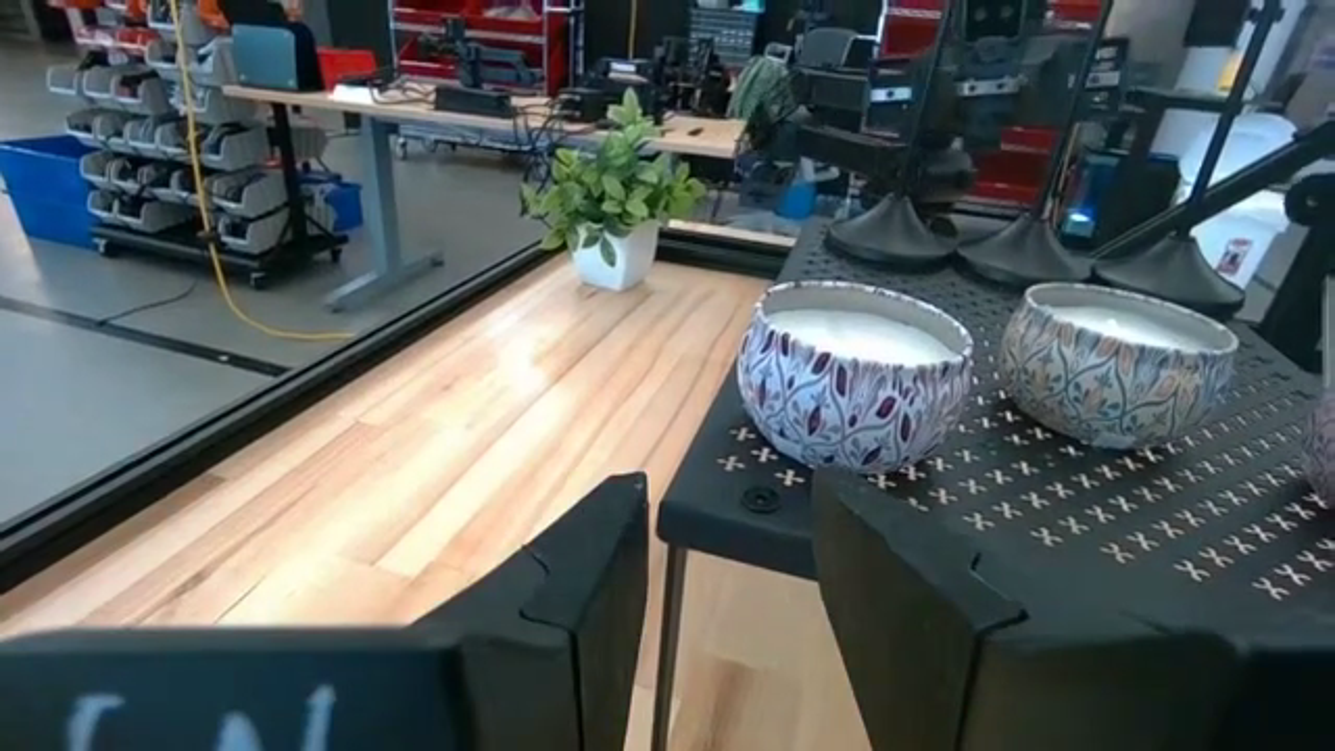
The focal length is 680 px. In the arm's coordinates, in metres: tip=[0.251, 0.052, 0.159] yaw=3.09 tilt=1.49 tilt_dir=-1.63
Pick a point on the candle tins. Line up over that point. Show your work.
Candle tins: at (856, 386)
Going straight down, the gripper lands: below the picture
Offset right in the picture ≈ 0.034 m
Offset up in the picture ≈ 0.057 m
Picture right, in the arm's axes = (cos(yaw), sin(yaw)) = (cos(3.09), sin(3.09)) = (-0.999, 0.052)
Picture up, in the arm's axes = (-sin(yaw), cos(yaw)) = (-0.052, -0.999)
Move = offset right * picture right + offset up * picture up = 0.034 * (-0.999, 0.052) + 0.057 * (-0.052, -0.999) = (-0.037, -0.055) m
New position = tip + move = (0.251, 0.052) + (-0.037, -0.055) = (0.214, -0.003) m
Distance to move = sqrt((-0.037)^2 + (-0.055)^2) = 0.066 m
Lined up already (within 0.02 m)? 0.066 >= 0.02, so no
